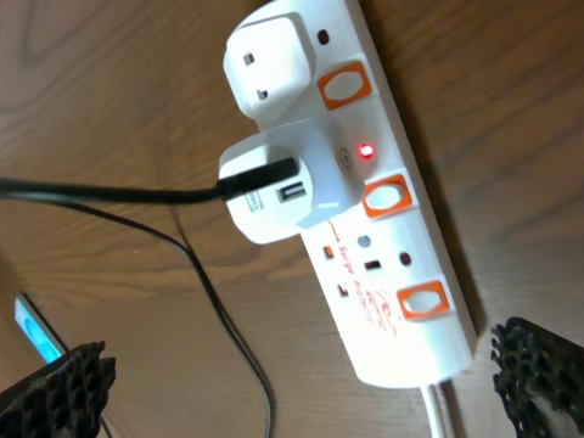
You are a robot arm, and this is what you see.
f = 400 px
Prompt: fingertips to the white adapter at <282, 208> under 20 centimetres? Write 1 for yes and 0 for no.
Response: 1

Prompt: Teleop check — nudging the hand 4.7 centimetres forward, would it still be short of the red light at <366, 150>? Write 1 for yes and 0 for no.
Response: 1

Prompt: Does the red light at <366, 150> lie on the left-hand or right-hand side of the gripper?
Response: right

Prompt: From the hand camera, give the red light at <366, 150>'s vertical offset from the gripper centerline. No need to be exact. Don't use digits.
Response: up: two centimetres

